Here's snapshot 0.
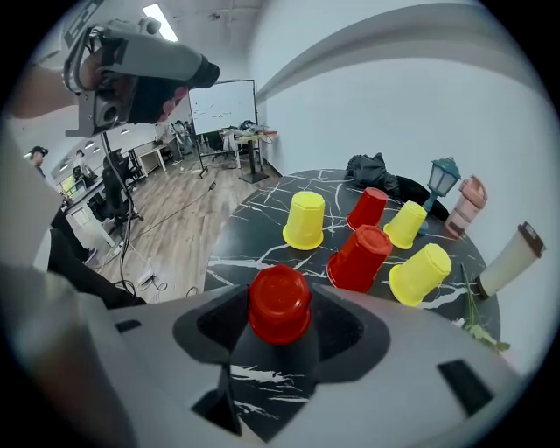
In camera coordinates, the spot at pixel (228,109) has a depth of 190.1 centimetres.
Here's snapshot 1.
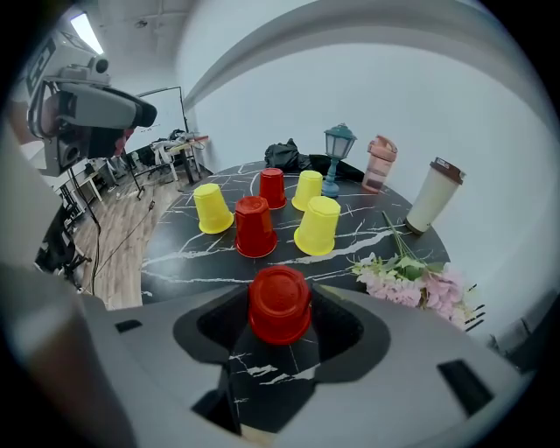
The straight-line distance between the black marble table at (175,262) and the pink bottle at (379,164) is 58.3 centimetres.
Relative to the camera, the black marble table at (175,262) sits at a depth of 18.7 centimetres.
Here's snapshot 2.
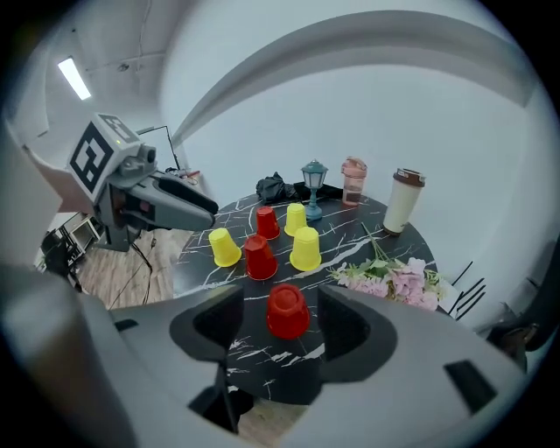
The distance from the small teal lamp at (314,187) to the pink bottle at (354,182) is 19.2 centimetres.
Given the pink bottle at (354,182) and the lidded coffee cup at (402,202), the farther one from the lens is the pink bottle.
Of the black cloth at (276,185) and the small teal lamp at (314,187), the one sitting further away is the black cloth.
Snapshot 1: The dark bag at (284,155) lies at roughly 47.0 centimetres from the camera.
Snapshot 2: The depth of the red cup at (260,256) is 25.0 centimetres.
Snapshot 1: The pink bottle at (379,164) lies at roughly 34.4 centimetres from the camera.
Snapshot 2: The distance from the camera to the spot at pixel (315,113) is 54.1 centimetres.
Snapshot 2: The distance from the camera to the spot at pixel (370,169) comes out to 51.7 centimetres.
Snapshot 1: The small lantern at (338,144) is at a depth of 26.8 centimetres.
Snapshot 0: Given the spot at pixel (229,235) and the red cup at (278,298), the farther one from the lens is the spot at pixel (229,235).
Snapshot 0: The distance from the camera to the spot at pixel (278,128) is 174.7 centimetres.
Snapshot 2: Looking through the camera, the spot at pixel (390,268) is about 17.7 centimetres away.
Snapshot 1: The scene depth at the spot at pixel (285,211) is 29.9 centimetres.
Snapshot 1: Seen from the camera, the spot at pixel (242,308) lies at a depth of 9.7 centimetres.
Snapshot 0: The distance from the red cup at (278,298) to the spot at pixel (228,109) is 294.0 centimetres.
